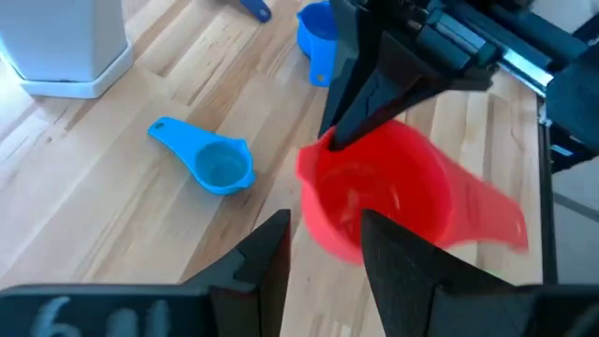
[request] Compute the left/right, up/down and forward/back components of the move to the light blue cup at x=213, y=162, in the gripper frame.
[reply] Left 108 millimetres / down 50 millimetres / forward 222 millimetres
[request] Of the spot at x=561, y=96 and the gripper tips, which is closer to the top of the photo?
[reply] The spot at x=561, y=96
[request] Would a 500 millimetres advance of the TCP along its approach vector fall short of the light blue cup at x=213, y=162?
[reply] Nope
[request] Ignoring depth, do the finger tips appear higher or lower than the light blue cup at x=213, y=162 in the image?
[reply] Lower
